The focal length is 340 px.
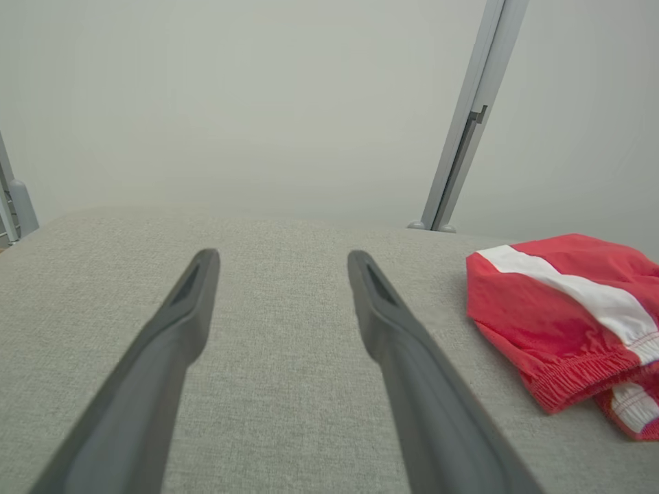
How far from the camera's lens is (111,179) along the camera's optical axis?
75.1 centimetres

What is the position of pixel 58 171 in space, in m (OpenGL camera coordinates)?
(-0.658, 0.183, -0.742)

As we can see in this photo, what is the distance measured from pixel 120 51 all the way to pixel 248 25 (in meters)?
0.266

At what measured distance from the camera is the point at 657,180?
0.749 metres

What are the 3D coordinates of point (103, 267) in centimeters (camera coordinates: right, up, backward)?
(-22.8, -2.1, -31.9)

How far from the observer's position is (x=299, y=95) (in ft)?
2.151

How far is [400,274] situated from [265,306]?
0.152 m

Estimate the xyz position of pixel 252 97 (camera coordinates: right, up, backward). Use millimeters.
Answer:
(-153, 303, -657)

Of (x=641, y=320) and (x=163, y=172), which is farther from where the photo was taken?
(x=163, y=172)

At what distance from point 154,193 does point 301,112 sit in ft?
1.324

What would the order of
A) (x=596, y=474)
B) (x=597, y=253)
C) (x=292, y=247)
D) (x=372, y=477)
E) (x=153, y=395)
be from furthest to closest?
(x=292, y=247)
(x=597, y=253)
(x=596, y=474)
(x=372, y=477)
(x=153, y=395)

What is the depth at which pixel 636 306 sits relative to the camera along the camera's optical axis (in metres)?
0.228

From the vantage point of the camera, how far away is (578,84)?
65.1 centimetres

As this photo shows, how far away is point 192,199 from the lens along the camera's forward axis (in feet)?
2.536

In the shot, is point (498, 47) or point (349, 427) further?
point (498, 47)

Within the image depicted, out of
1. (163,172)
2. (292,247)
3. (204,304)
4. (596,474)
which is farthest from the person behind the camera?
(163,172)

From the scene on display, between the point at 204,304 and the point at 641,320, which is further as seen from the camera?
the point at 641,320

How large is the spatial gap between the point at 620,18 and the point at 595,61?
0.239 ft

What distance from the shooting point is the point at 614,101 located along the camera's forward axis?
26.20 inches

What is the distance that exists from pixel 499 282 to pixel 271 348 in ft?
0.631

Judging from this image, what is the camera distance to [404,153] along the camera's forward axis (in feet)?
2.362

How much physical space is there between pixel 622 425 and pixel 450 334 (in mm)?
120

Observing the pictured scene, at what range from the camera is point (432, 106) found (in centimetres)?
67.0
